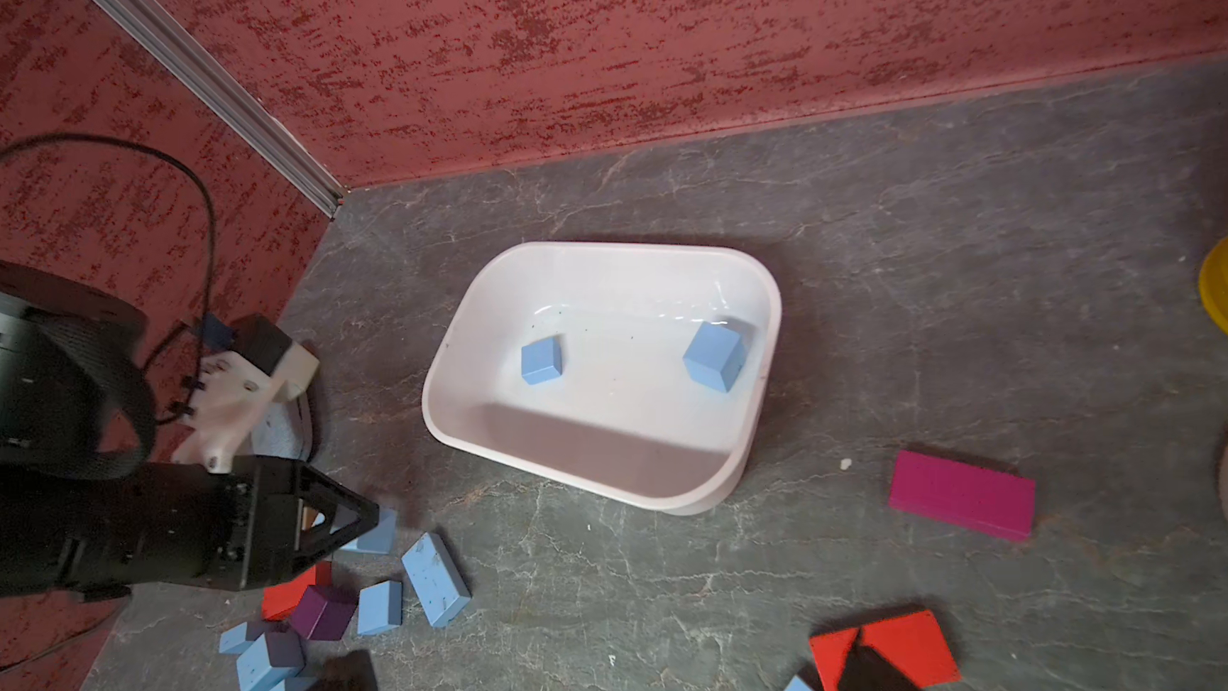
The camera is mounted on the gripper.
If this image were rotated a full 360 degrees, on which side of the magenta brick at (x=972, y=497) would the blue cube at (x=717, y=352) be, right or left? left
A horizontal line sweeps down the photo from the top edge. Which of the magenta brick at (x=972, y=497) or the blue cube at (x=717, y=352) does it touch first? the blue cube
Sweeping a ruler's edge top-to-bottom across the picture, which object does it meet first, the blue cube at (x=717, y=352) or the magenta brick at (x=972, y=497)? the blue cube
